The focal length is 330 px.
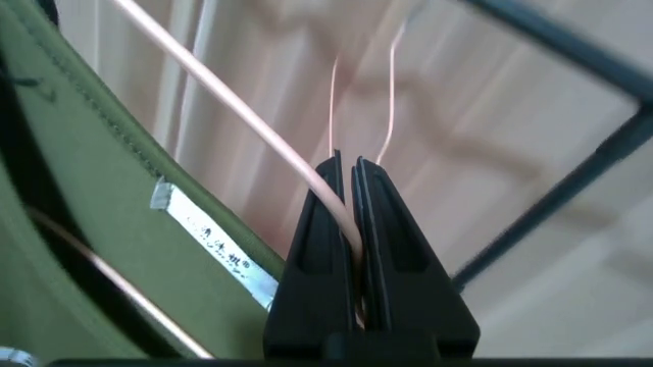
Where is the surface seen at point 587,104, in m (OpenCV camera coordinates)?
(0.381, -0.116, 0.472)

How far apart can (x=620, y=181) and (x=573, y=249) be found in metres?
0.157

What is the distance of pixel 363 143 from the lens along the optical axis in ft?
1.988

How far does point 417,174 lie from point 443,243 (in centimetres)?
17.6

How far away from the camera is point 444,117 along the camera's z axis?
533 millimetres

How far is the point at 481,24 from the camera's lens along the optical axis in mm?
455

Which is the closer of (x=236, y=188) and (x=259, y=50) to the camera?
(x=259, y=50)

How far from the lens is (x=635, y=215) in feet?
1.819

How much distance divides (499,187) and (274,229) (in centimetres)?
50.5

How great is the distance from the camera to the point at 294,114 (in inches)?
23.53

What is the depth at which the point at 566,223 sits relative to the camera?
1.969 feet

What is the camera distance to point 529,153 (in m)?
0.533

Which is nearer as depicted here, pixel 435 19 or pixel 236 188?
pixel 435 19

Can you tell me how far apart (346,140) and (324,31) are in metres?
0.191

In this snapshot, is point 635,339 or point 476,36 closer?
point 476,36

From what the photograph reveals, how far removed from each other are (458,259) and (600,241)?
0.250 metres

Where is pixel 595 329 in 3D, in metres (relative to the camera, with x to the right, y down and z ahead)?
(0.554, 0.296, 0.665)

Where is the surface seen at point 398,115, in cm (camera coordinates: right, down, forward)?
(12.6, -11.6, 55.7)

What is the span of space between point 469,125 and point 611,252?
1.225 ft

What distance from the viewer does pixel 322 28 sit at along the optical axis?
498 mm

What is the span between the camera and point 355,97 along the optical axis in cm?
55.1
